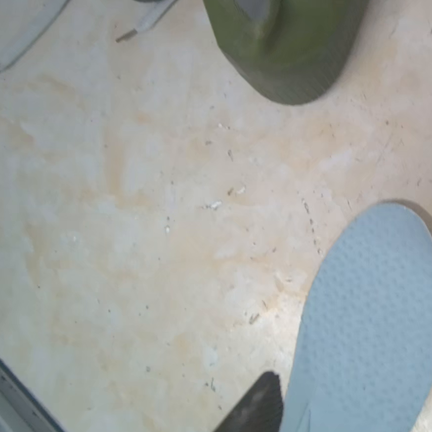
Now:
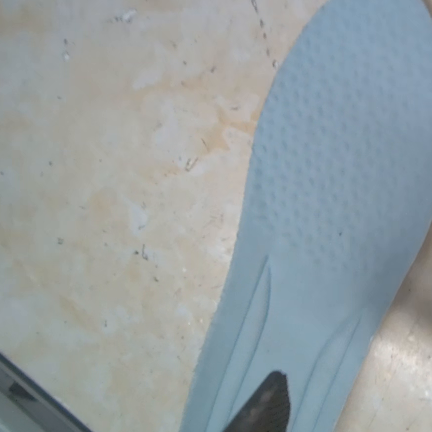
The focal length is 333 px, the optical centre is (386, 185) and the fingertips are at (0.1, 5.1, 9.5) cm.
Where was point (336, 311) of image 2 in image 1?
out of view
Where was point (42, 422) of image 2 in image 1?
out of view
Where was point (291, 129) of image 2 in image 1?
[330, 304]
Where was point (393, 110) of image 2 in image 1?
[403, 297]
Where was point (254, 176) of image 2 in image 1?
[302, 339]
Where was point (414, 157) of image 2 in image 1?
[419, 334]
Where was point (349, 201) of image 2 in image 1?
[371, 363]
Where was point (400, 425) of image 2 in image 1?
out of view
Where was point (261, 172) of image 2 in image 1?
[307, 336]
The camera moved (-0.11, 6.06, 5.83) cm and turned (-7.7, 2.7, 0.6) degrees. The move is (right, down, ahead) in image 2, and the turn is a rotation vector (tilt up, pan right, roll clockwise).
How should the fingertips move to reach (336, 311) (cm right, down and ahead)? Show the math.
Match in image 1: out of view, so can't triangulate
Depth ≈ 14.2 cm
Right of the camera ≈ -2.1 cm
Down from the camera ≈ 5.0 cm
Offset = (right, down, depth) - fingertips = (-2.1, 5.0, 14.2) - (0.1, 5.1, 9.5) = (-2.2, -0.1, 4.7) cm
Between the fingers? no
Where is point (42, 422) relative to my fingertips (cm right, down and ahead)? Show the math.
Match in image 1: out of view, so can't triangulate
Depth ≈ 18.2 cm
Right of the camera ≈ -19.0 cm
Down from the camera ≈ 12.1 cm
Offset = (right, down, depth) - fingertips = (-19.0, 12.1, 18.2) - (0.1, 5.1, 9.5) = (-19.1, 7.0, 8.7) cm
Between the fingers? no
